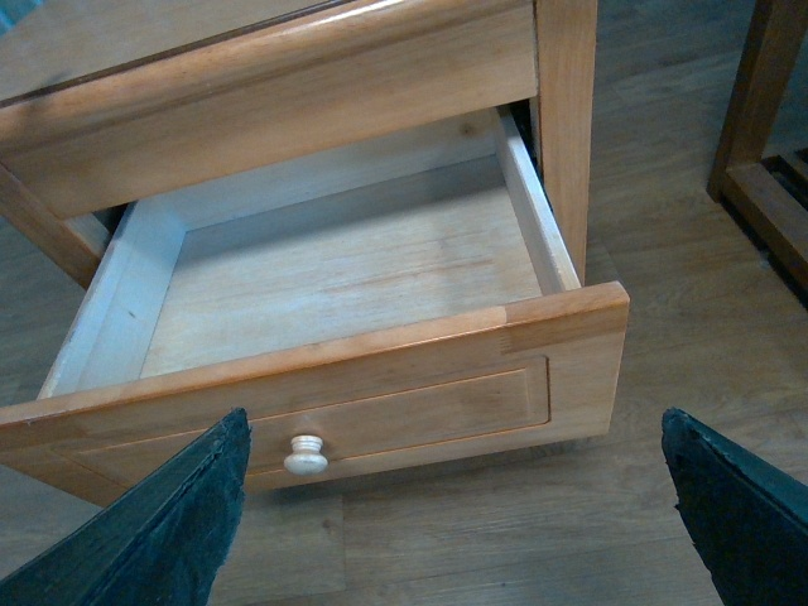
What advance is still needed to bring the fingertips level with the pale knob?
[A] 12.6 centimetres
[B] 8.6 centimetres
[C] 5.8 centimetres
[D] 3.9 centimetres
A
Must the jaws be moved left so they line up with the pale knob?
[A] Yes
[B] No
A
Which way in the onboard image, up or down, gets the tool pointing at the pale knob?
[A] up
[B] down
B
